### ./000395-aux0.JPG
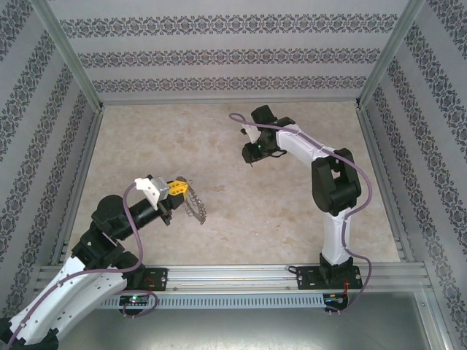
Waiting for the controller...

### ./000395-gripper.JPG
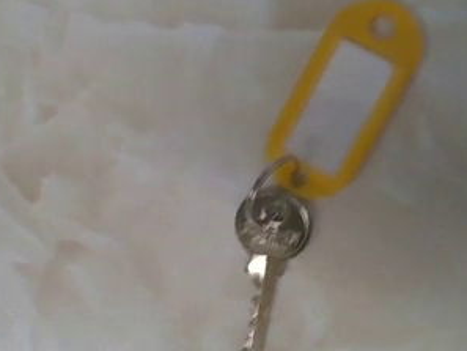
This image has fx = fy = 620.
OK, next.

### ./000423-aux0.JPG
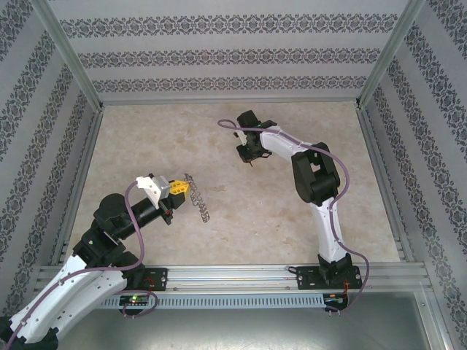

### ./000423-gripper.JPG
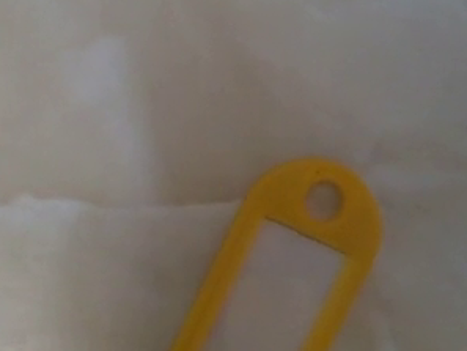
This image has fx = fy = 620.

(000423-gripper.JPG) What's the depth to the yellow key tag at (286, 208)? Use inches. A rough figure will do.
That's 4 inches.
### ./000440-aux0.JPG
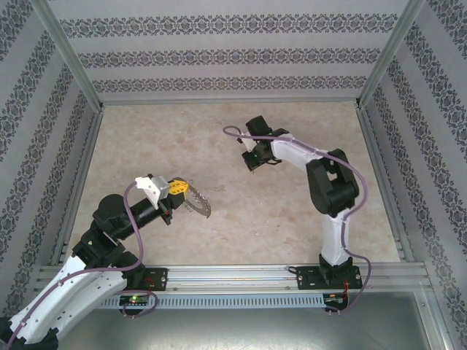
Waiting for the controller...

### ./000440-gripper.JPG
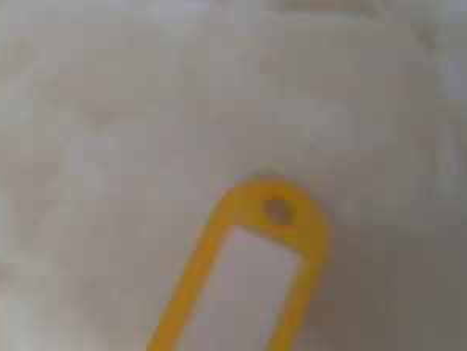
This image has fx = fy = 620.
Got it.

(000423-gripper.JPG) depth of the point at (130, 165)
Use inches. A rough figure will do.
Around 4 inches.
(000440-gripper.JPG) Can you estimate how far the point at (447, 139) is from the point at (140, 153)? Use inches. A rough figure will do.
roughly 2 inches
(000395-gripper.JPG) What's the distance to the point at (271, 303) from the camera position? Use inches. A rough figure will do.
6 inches.
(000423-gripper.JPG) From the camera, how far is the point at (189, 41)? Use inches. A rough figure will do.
About 4 inches.
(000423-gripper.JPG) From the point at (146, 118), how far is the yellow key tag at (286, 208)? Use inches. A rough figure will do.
Straight line: 1 inch.
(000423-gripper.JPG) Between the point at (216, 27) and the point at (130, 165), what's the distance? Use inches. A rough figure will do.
Just about 1 inch.
